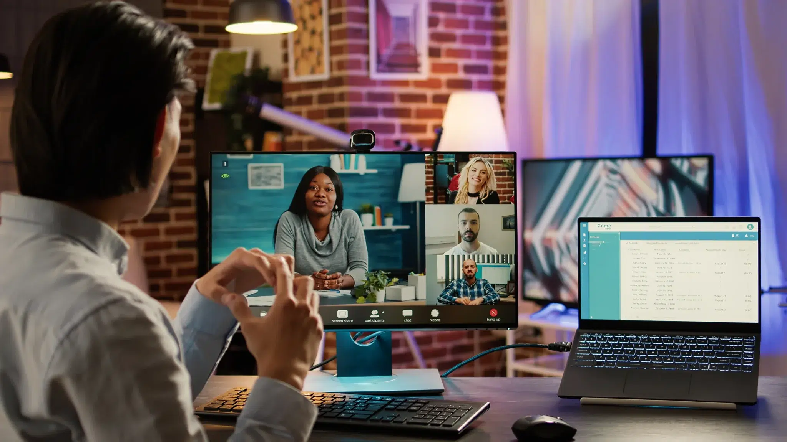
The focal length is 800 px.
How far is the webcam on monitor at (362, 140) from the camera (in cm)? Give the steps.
Endpoints: (349, 140), (375, 140)
Actual size ≈ 5.1 cm
Size in pixels = 375 - 349 = 26 px
Depth = focal length × actual size / size in pixels = 800 × 5.1 / 26 = 156.9 cm
